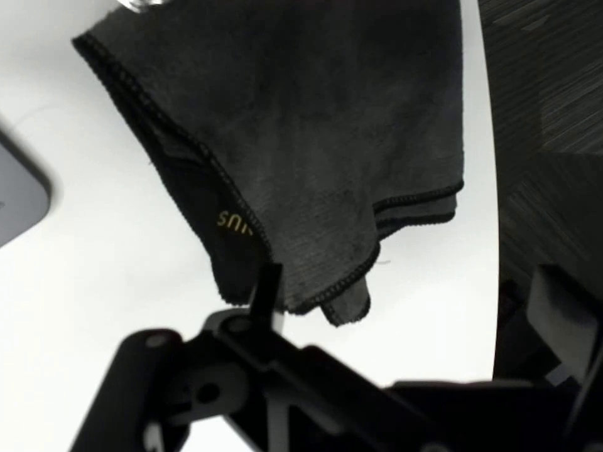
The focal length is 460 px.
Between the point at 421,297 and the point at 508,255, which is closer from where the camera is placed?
the point at 421,297

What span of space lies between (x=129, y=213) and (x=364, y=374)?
19.0 centimetres

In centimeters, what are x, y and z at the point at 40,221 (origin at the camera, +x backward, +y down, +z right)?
(-18.5, -0.2, -10.2)

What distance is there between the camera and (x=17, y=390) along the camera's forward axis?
0.21m

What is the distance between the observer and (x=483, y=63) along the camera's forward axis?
0.803 ft

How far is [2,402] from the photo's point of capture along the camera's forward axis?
20.8 centimetres

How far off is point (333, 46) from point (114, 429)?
167 mm

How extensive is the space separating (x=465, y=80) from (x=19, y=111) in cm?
20.6

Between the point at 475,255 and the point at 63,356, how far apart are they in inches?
9.71

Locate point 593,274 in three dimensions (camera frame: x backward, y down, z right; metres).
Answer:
(-1.690, 0.181, 1.095)

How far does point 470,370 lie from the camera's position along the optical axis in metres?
0.36

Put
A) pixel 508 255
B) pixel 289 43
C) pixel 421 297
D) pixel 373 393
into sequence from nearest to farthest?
pixel 373 393 → pixel 289 43 → pixel 421 297 → pixel 508 255

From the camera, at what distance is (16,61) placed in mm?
162

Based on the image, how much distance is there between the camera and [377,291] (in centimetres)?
28.1

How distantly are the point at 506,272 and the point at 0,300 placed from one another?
1.50m

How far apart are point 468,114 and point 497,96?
3.407 feet

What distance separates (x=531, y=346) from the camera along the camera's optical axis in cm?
153.1

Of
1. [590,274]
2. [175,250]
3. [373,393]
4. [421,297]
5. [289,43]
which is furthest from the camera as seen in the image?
[590,274]

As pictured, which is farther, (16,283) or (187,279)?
(187,279)

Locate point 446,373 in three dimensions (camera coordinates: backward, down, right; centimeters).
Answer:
(-34.6, 11.2, 11.0)

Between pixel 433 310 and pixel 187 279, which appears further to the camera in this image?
pixel 433 310

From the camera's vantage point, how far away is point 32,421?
0.718ft

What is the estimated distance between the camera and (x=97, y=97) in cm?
17.6
